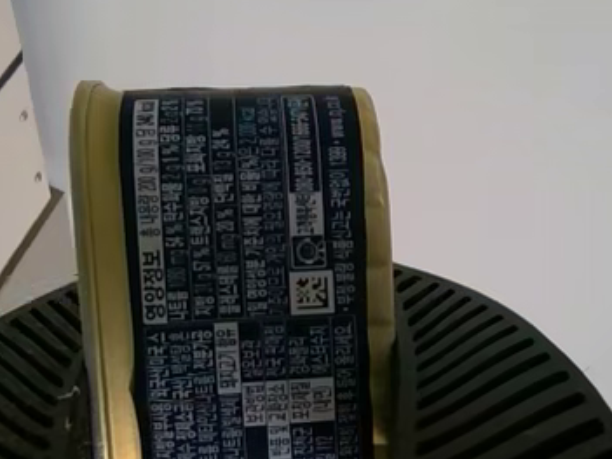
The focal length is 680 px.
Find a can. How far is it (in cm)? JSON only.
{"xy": [250, 348], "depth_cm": 10.3}
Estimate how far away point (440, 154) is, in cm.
70.0
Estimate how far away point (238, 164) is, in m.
0.10
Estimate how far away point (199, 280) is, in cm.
10.2
